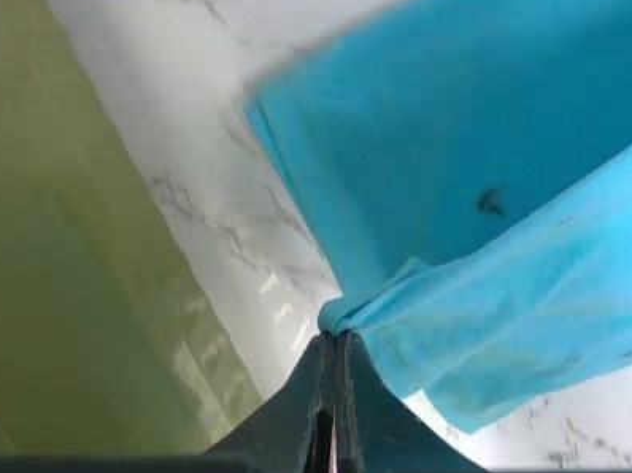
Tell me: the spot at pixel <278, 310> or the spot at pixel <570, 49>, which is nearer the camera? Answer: the spot at pixel <570, 49>
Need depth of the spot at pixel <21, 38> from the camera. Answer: 21.5 centimetres
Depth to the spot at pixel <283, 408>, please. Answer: 9.5 centimetres
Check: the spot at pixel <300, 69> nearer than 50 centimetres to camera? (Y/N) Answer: Y
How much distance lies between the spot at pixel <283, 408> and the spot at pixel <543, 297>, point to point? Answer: 15.5 centimetres
